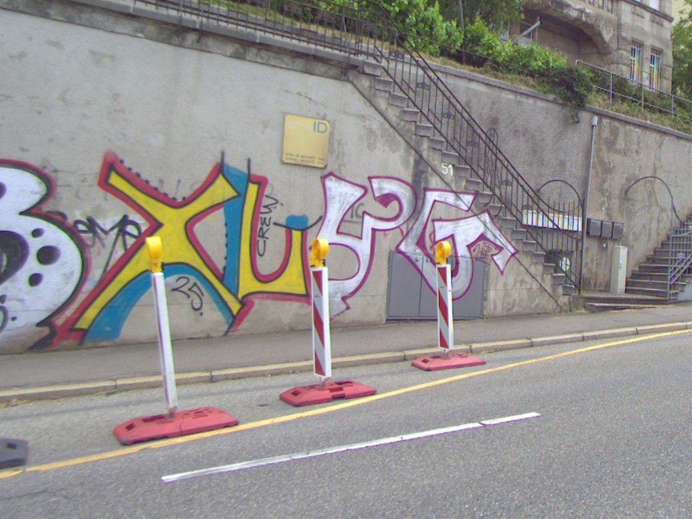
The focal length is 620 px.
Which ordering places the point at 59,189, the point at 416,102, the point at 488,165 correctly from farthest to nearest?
the point at 488,165 > the point at 416,102 > the point at 59,189

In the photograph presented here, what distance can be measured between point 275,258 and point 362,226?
1468mm

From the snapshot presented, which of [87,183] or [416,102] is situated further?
[416,102]

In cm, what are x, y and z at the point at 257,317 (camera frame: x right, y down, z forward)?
(-126, 82, 935)

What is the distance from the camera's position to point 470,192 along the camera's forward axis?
10727 millimetres

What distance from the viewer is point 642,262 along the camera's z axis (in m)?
14.8

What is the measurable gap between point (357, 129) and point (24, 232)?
464cm

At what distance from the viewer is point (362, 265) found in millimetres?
9951

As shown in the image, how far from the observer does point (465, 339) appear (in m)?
8.80

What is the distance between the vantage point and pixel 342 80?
961 centimetres

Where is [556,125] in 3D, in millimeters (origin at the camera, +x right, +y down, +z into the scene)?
(4766, -2922, 13360)

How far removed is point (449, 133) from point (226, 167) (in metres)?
3.88

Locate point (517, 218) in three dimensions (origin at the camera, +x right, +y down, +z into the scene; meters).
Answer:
(3.24, -0.73, 11.31)

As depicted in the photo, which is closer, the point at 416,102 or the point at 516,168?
the point at 416,102

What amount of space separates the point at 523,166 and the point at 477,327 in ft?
15.8

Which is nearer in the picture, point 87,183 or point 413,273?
point 87,183

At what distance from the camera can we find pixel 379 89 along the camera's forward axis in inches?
388

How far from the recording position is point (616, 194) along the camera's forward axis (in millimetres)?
14423

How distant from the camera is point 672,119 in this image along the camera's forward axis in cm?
1584

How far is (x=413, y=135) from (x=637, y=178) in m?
7.79

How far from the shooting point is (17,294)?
8.21m

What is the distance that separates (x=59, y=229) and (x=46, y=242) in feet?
0.68

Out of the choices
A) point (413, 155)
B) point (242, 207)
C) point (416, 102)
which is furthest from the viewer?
point (416, 102)
